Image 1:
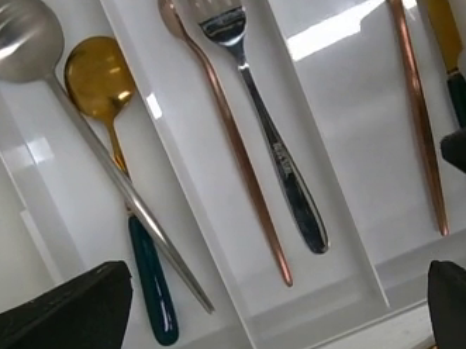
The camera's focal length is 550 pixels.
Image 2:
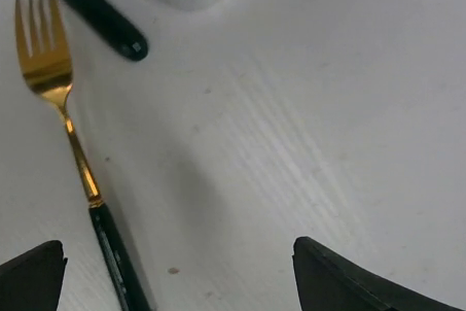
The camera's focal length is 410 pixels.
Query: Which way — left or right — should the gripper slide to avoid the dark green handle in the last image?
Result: right
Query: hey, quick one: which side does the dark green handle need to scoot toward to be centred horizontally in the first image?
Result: right
